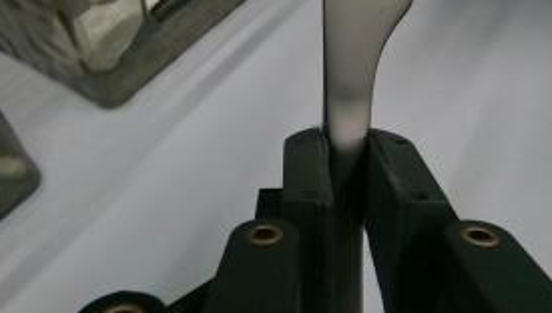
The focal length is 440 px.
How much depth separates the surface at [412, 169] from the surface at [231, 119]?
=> about 14.1 centimetres
